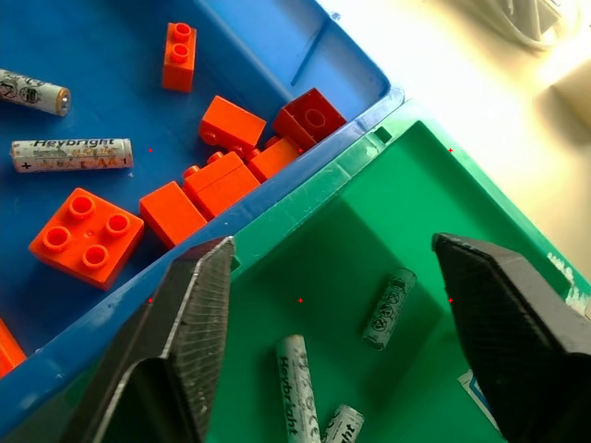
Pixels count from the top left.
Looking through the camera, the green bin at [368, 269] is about 200 millimetres away.
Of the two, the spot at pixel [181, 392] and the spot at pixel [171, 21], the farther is the spot at pixel [171, 21].
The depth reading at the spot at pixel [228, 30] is 221 millimetres.
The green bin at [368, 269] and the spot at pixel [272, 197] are 95 millimetres apart.
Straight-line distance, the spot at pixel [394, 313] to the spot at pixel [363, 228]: 49 millimetres.
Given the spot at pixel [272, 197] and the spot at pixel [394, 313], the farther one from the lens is the spot at pixel [394, 313].
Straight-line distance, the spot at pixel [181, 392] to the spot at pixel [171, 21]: 225 millimetres.
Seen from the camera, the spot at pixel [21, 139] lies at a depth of 166 millimetres.
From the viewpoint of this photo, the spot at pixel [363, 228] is 207 millimetres away.
